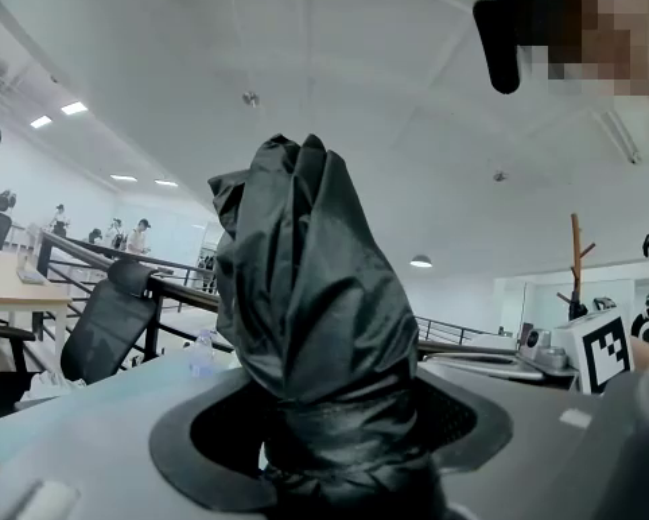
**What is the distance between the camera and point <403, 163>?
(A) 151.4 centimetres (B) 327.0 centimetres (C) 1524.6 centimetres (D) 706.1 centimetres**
(B)

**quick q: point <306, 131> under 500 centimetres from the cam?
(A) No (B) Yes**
(B)

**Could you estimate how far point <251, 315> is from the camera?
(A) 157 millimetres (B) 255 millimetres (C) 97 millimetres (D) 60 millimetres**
(C)

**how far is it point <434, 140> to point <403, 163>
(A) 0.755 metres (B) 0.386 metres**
(A)

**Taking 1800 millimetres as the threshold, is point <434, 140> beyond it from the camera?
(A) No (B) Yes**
(B)

